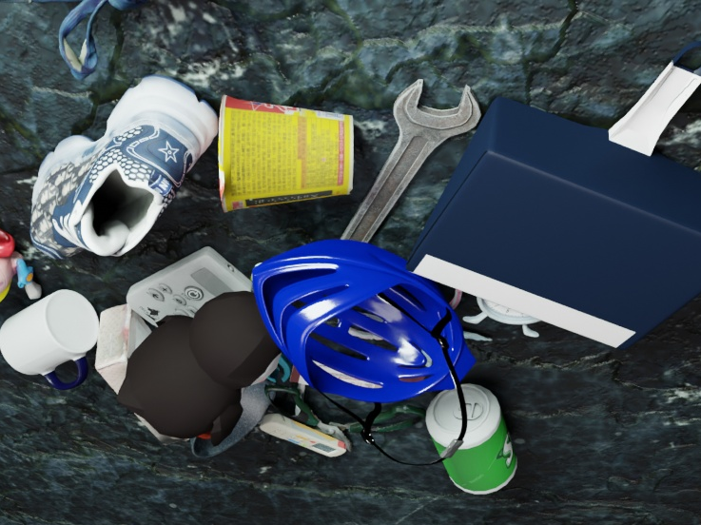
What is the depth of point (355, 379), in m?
1.05
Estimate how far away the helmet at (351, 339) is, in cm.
83.0
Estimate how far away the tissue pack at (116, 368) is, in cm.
108.2
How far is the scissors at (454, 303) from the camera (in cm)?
96.1
